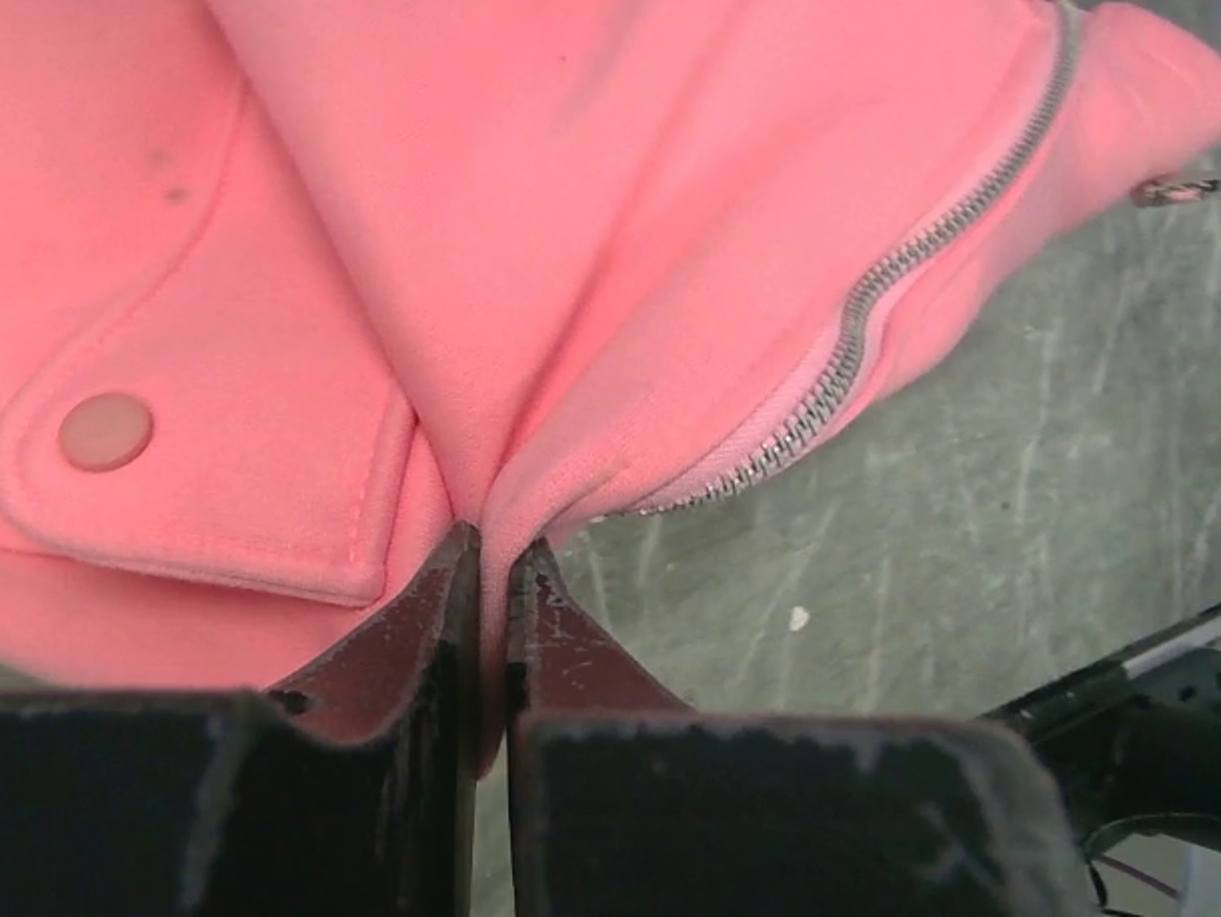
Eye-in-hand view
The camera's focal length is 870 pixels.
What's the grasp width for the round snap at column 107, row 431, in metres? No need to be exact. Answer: approx. 0.02m
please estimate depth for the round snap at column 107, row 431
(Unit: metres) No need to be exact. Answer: approx. 0.19m
